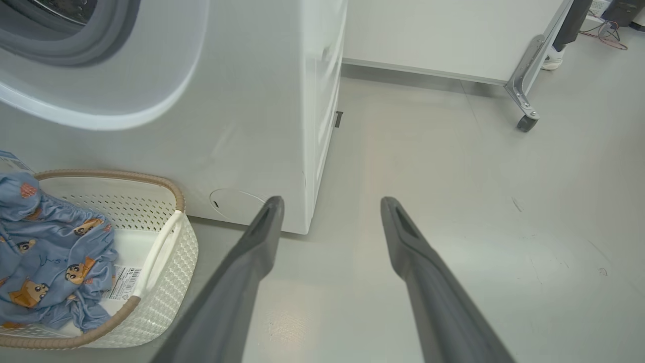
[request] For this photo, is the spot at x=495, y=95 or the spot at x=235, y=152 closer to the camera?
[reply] The spot at x=235, y=152
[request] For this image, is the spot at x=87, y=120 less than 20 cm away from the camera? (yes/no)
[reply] No
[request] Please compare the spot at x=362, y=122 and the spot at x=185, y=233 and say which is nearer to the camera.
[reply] The spot at x=185, y=233
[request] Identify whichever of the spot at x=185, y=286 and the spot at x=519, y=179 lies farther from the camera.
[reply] The spot at x=519, y=179
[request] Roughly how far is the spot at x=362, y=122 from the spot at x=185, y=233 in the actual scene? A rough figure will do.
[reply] 57 cm
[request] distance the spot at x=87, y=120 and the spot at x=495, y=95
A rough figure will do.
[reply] 112 cm
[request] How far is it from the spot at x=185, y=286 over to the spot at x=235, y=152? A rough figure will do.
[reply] 22 cm
